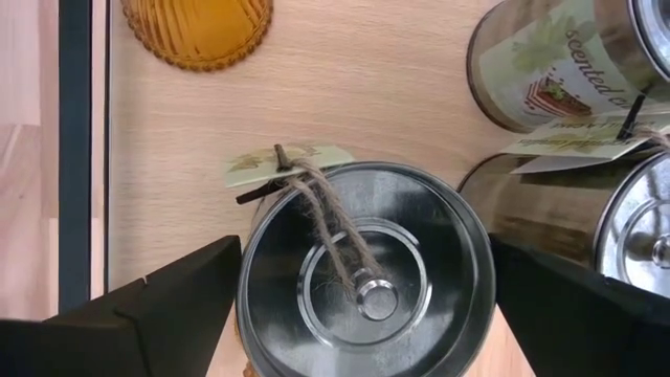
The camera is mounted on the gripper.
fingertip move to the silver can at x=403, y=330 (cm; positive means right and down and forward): (1.1, 2.1, -1.4)
